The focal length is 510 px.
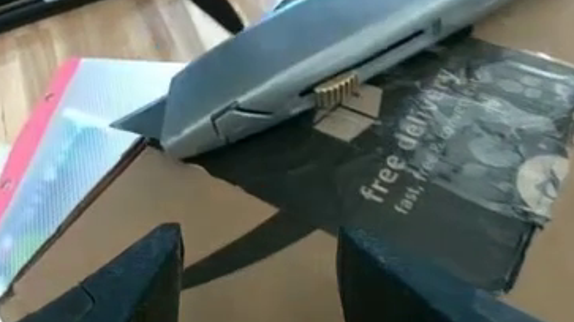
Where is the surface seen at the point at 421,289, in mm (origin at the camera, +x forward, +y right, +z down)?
(76, 19, 18)

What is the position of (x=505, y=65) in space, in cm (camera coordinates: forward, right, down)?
(15.5, 6.1, -2.7)

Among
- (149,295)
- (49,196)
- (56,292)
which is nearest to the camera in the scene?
(149,295)

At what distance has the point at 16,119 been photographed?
1.688 ft

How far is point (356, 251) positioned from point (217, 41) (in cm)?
50.4

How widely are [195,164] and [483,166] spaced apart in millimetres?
75

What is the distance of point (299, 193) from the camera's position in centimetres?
13.5

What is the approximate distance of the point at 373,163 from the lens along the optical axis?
0.453 ft

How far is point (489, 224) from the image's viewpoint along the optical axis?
0.13m

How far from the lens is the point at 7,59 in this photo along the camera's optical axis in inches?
22.31

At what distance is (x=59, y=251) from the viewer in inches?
5.10

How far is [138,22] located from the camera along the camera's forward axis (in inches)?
23.29

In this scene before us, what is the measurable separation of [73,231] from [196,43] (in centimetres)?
46.2

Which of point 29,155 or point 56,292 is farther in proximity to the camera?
point 29,155

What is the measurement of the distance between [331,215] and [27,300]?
0.08 meters

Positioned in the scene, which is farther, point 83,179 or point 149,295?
point 83,179

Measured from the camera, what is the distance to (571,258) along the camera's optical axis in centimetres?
12.9

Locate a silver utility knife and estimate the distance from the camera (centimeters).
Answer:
(385, 7), 14.8 centimeters

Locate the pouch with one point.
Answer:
(46, 180)
